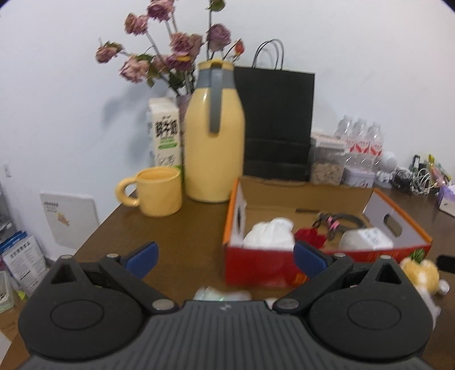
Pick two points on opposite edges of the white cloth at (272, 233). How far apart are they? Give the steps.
Real span ≈ 7.3 cm
Endpoints: (248, 232), (293, 234)
Apparent span = √((293 - 248)² + (234 - 232)²) = 45 px
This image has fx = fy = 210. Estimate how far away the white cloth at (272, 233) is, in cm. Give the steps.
Distance = focal length × real span / apparent span = 210 × 7.3 / 45 = 34.1 cm
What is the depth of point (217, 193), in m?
0.469
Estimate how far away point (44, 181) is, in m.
0.798
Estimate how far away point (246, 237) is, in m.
0.335
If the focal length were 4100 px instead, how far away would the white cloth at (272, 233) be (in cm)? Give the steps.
Distance = focal length × real span / apparent span = 4100 × 7.3 / 45 = 665.1 cm
